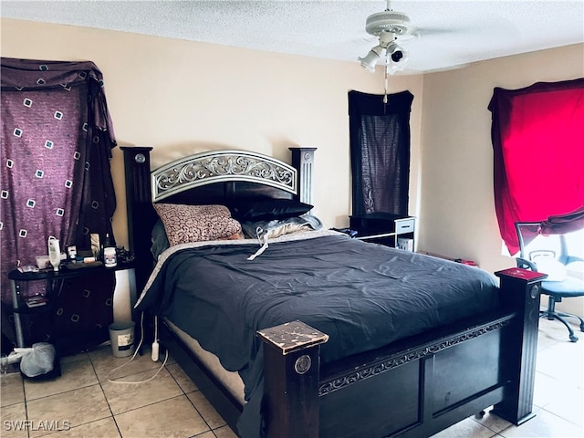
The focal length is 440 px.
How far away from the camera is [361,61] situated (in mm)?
2881

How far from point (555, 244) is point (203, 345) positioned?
3679 mm

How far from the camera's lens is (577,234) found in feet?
13.8

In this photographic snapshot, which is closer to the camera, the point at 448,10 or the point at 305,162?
the point at 448,10

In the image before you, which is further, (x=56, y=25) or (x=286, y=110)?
(x=286, y=110)

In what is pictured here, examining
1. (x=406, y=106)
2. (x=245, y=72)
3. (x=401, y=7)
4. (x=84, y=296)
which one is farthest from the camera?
(x=406, y=106)

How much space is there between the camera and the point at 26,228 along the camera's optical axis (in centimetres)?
313

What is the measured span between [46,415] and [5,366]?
0.72 m

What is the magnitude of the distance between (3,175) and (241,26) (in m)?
1.99

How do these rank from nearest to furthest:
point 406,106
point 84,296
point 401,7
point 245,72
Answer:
point 401,7, point 84,296, point 245,72, point 406,106

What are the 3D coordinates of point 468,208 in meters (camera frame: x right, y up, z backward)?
(1.98, 0.12, -4.92)

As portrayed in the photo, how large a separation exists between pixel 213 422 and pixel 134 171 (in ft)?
6.33

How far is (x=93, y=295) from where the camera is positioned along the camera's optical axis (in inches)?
135

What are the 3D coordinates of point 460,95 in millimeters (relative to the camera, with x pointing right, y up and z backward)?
(1863, 1368, -4855)

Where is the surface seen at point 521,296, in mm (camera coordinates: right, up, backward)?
(1276, -429, -2439)

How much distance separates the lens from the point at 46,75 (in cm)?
307

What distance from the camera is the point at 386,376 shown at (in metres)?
1.96

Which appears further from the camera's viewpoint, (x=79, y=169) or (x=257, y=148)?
(x=257, y=148)

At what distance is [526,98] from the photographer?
13.8 ft

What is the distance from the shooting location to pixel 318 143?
458 centimetres

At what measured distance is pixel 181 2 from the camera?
2777 millimetres

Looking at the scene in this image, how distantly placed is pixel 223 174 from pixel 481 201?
282 cm

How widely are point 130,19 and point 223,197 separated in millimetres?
1538
